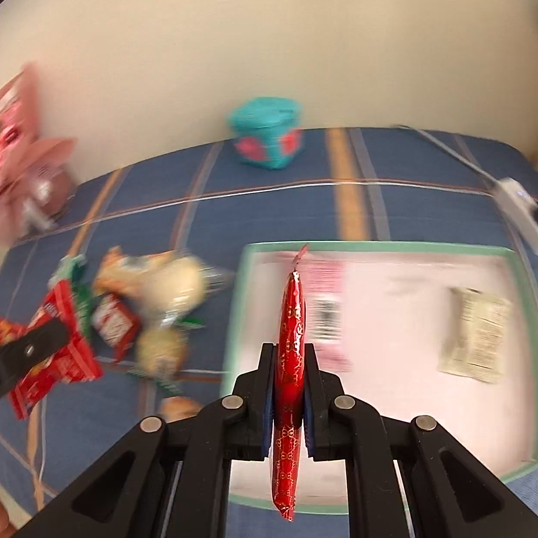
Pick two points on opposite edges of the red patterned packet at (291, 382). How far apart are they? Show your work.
Real size ≈ 1.0 cm
Edge pixels: (274, 382), (303, 383)
Size in the image = √((303 - 274)² + (383 - 382)²) = 29 px
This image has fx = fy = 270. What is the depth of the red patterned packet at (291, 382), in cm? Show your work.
Distance from the camera = focal length · real size / size in the image = 270 · 1.0 / 29 = 9.3 cm
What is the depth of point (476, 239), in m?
0.252
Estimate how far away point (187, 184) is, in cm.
36.0
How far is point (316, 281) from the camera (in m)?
0.215
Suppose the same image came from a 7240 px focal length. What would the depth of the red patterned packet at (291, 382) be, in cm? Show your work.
Distance from the camera = focal length · real size / size in the image = 7240 · 1.0 / 29 = 249.7 cm
